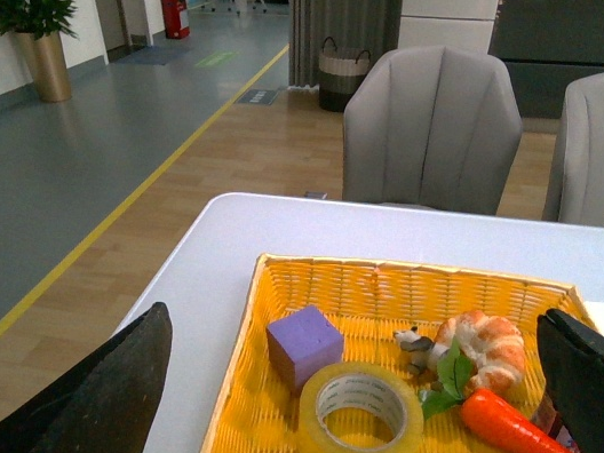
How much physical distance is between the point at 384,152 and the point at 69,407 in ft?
3.528

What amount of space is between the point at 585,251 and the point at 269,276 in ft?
1.725

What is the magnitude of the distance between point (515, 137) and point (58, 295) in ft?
5.440

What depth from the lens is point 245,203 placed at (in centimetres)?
86.4

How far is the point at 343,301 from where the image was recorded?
1.838 ft

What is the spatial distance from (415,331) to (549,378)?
42.3 cm

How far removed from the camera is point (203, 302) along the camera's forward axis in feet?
2.016

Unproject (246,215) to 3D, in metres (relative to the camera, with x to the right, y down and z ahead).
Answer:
(-0.099, -0.019, 0.821)

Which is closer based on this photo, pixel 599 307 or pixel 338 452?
pixel 338 452

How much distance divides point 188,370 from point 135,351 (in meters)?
0.459

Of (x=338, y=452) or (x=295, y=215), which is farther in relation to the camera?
(x=295, y=215)

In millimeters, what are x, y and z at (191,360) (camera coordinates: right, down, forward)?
(-126, 154, 522)

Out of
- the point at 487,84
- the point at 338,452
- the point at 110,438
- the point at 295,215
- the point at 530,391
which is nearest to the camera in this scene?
the point at 110,438

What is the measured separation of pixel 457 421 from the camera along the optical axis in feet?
1.448

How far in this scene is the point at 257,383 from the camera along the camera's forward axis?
0.467 metres

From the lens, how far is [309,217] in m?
0.813

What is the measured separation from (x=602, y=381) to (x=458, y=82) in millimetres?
1044

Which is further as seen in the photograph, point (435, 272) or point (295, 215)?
point (295, 215)

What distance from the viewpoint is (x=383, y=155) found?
110.1 cm

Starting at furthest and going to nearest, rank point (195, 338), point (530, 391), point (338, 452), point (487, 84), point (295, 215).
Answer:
point (487, 84), point (295, 215), point (195, 338), point (530, 391), point (338, 452)

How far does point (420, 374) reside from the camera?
0.488 m

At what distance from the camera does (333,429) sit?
43.4cm

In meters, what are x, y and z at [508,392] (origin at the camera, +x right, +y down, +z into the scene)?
(0.210, 0.169, 0.458)
